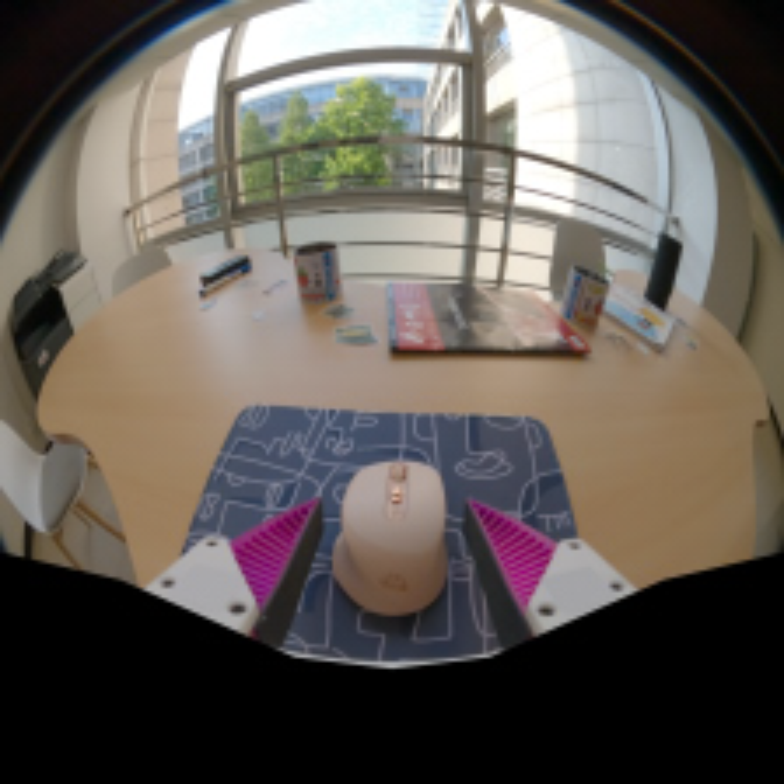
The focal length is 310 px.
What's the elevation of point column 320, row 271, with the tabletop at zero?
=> 5.1 centimeters
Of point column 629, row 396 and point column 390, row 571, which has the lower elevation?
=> Point column 629, row 396
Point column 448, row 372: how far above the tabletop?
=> 0.0 centimeters
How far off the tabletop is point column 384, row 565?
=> 4.6 centimeters
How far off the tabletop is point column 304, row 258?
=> 7.3 centimeters
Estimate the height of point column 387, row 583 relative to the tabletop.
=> 3.6 centimeters
